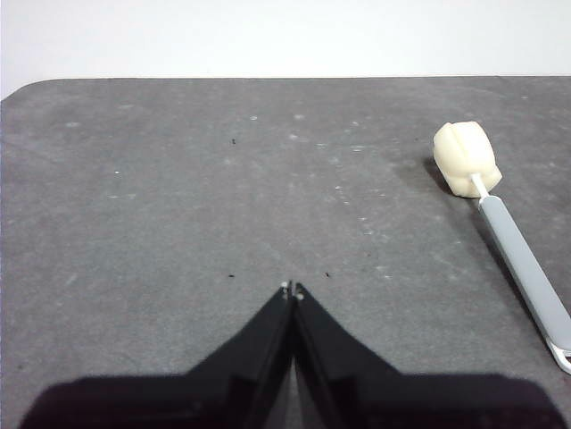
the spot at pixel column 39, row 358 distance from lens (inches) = 9.4
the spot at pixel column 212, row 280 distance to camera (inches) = 11.8
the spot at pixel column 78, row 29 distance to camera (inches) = 26.4
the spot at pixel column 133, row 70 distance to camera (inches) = 28.1
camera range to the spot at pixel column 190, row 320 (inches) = 10.5
